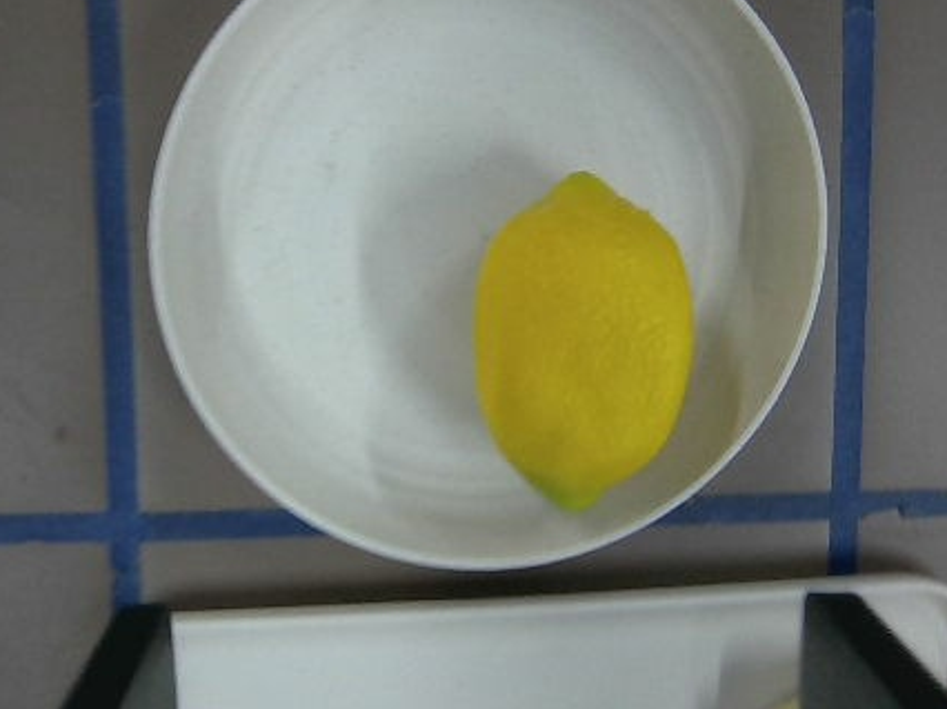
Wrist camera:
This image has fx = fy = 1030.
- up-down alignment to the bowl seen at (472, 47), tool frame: 4 in up
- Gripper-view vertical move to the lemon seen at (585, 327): up
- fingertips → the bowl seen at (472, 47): 8 in
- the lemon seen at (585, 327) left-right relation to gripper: right
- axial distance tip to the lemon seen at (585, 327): 4 in
